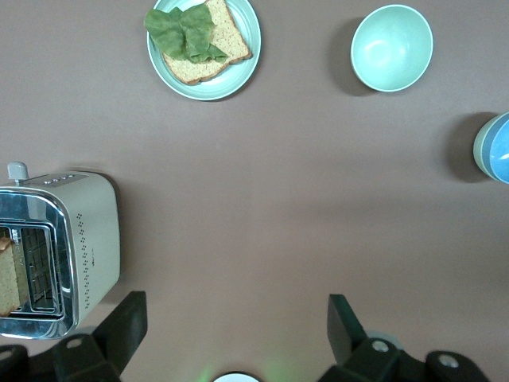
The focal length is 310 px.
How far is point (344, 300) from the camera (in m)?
0.141
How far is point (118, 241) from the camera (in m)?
0.617
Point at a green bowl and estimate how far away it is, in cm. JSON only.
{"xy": [481, 150], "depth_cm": 54.7}
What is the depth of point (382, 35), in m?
0.542
